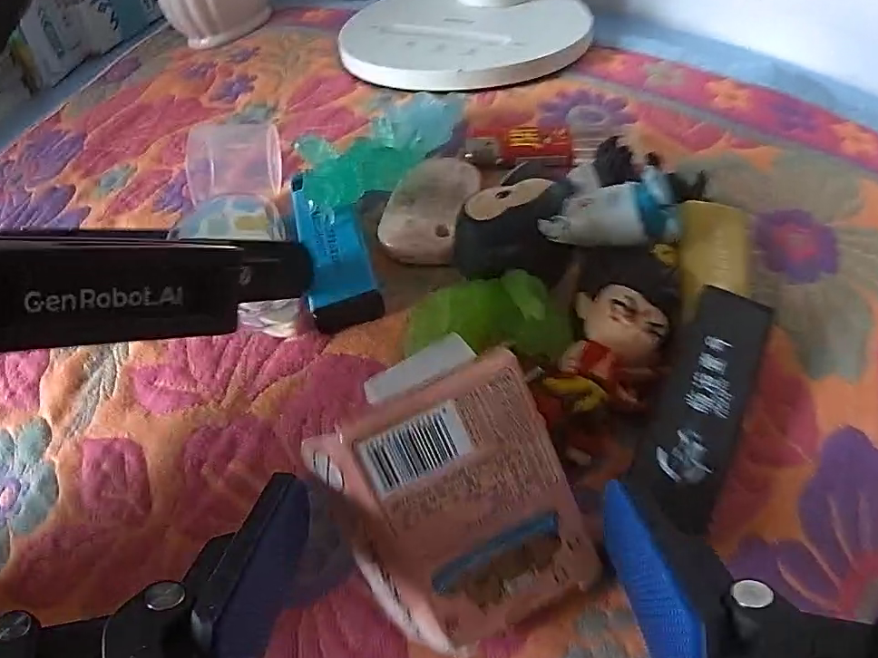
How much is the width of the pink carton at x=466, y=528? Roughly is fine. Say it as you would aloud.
Five centimetres.

